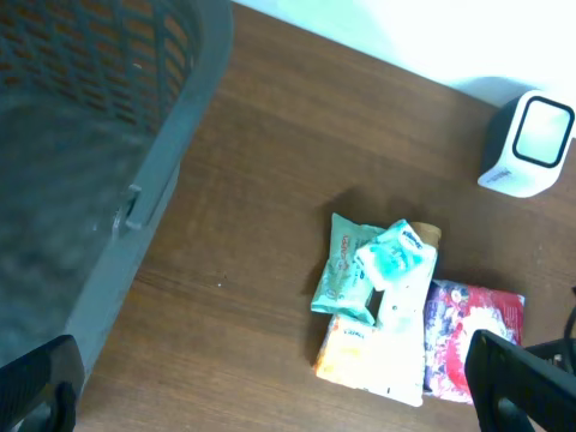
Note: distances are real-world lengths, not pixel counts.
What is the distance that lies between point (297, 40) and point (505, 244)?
0.42 metres

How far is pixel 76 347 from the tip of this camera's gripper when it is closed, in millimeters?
48

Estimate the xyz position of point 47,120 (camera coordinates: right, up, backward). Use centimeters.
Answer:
(-27.9, 11.0, -44.0)

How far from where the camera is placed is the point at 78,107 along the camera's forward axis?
0.45 meters

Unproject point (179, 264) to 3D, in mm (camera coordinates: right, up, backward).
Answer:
(-131, -58, -465)

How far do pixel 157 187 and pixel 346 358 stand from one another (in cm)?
33.4

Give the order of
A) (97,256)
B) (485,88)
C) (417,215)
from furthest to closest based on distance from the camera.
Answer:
(485,88) → (417,215) → (97,256)

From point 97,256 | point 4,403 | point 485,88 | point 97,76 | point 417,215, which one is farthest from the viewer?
point 485,88

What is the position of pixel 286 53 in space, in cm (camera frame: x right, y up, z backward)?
(-0.3, 23.4, -56.0)

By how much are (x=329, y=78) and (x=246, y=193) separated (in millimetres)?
214

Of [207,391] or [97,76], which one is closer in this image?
[97,76]

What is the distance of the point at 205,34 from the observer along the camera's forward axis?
239mm

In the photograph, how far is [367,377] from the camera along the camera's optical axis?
45.3cm

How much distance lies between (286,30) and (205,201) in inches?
11.15

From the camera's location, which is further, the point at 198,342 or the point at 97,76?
the point at 198,342

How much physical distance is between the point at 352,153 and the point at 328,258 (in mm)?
153

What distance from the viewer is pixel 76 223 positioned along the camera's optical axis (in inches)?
16.68

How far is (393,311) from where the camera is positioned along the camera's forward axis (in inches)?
18.31

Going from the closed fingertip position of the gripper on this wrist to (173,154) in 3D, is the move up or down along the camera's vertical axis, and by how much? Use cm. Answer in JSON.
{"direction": "up", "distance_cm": 6.8}

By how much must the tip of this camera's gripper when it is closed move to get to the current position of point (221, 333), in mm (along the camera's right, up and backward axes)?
(-75, -105, -363)

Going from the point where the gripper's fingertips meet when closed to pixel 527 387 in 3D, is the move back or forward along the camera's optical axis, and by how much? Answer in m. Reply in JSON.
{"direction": "back", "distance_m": 0.021}

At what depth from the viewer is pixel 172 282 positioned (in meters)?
0.46

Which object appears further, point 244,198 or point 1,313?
point 244,198

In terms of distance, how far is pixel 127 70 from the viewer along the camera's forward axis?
357 mm

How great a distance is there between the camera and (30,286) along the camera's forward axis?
1.315ft

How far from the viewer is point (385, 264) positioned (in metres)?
0.44

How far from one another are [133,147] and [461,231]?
450 mm
